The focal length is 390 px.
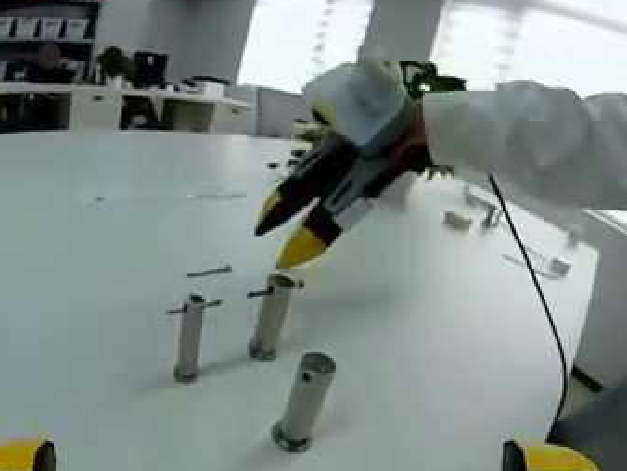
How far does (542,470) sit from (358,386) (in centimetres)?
22.4

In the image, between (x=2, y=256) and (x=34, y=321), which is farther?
(x=2, y=256)

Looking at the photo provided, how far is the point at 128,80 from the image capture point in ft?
10.23

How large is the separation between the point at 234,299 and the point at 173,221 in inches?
7.42

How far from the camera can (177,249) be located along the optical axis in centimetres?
42.4

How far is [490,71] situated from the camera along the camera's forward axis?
2.34 m

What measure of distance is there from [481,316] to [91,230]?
0.50 m

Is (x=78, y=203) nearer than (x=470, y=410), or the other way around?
(x=470, y=410)

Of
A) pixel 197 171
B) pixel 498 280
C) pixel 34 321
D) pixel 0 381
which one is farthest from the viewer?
pixel 197 171

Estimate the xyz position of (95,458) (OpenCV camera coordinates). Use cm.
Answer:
(-11.8, 12.1, 16.5)

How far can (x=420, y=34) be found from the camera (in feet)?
8.59

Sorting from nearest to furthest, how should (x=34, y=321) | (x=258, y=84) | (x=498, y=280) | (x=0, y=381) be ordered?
(x=0, y=381) → (x=34, y=321) → (x=498, y=280) → (x=258, y=84)

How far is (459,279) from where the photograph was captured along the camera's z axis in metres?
0.58

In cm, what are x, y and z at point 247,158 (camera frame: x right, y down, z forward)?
(-16.6, -20.0, 99.3)

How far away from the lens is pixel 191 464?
0.19 meters

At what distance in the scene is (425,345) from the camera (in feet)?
1.23

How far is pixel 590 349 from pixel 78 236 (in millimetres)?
2643

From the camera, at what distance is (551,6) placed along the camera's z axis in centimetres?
194.9

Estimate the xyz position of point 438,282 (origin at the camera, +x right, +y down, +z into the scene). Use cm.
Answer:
(18.1, 6.5, 54.6)

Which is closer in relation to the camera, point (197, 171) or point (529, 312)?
point (529, 312)

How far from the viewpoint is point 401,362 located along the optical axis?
338 mm

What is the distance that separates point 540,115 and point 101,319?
1.316ft

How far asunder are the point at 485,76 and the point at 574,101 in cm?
249.4
